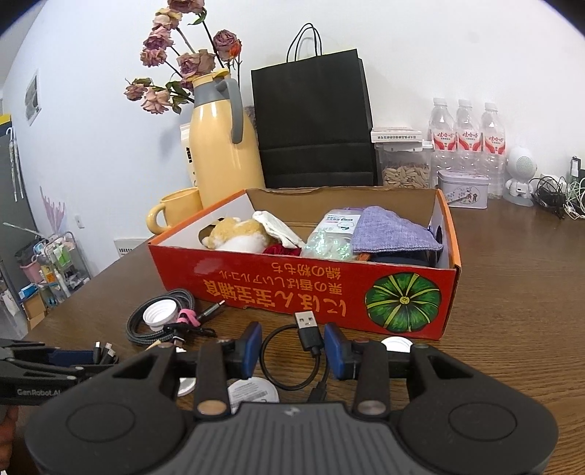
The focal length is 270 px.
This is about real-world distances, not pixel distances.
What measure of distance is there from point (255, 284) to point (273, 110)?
1.515 feet

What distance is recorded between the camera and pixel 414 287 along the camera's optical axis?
7.15 inches

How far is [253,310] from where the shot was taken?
0.274 m

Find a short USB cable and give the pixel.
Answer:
(309, 334)

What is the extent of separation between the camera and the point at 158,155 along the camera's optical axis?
0.831m

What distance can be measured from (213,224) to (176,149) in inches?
22.61

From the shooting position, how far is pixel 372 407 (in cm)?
5.7

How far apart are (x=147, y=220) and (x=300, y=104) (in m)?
0.404

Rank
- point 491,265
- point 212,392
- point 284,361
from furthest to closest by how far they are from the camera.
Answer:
point 491,265 > point 284,361 > point 212,392

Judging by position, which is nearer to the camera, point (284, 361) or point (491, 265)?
point (284, 361)

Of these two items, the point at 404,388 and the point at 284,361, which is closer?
the point at 404,388

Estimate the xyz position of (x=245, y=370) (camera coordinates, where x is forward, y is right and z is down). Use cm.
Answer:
(9.2, -1.7, 3.9)

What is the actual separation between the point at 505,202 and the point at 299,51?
611 millimetres

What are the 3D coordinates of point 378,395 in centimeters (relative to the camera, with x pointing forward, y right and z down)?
(6.1, 2.2, 3.4)

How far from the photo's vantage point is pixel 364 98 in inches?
17.53

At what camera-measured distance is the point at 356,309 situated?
0.215 m

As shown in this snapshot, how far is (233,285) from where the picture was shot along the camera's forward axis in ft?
0.863

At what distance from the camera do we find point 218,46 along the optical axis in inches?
16.21
